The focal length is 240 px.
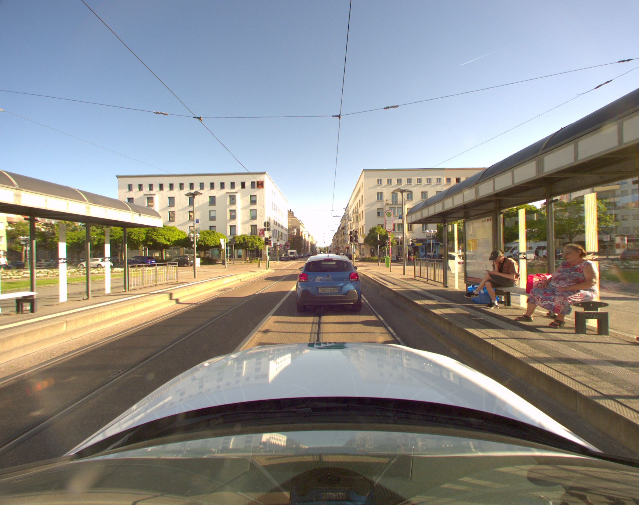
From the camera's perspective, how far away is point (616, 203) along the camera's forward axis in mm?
55085

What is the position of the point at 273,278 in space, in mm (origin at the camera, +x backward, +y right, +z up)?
(-15001, -3160, -1678)

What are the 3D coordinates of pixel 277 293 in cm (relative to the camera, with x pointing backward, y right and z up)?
(-906, -175, -158)

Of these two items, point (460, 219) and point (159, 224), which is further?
point (159, 224)

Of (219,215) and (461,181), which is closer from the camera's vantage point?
(461,181)

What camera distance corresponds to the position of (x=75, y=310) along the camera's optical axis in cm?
542

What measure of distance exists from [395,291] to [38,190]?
8.59m

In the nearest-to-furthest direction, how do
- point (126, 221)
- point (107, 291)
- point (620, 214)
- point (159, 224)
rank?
point (126, 221), point (159, 224), point (107, 291), point (620, 214)

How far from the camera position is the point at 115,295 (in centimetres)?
776

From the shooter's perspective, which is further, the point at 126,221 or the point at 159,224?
the point at 159,224

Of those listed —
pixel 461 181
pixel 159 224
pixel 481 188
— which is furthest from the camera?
pixel 159 224

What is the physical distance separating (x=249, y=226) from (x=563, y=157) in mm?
49201

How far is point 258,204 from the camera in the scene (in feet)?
159

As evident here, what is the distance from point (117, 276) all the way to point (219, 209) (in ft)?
109

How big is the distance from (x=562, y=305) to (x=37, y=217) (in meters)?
11.0

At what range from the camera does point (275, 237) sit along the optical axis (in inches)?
2233

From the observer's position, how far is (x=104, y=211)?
20.3ft

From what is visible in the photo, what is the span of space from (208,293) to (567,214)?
3180 inches

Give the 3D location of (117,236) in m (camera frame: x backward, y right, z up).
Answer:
(-38.00, -32.76, 2.30)

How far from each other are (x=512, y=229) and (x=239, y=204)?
1883 inches

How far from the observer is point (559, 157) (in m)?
2.90

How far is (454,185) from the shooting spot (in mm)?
5620

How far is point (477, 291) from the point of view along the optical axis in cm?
534
